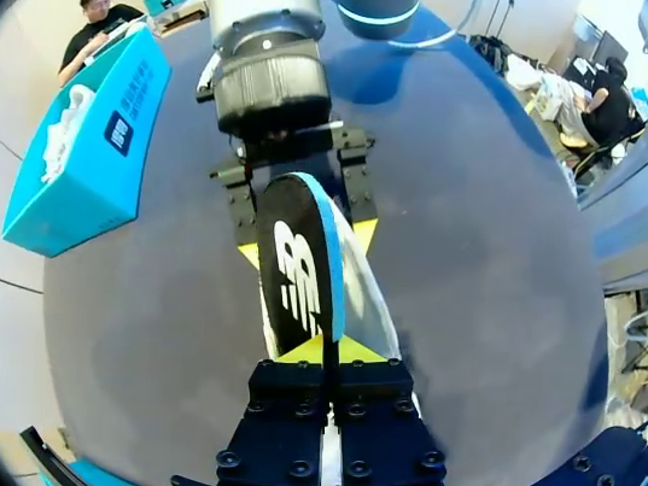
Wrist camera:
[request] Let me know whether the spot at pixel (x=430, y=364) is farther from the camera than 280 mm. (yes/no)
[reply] no
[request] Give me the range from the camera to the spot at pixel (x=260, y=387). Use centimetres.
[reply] 7.6
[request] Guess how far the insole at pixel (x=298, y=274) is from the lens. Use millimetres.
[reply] 125
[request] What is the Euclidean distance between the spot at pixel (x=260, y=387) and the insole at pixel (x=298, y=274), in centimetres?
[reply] 6.1
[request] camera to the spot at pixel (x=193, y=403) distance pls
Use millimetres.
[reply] 213
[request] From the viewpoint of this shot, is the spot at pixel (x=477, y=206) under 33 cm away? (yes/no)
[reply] yes
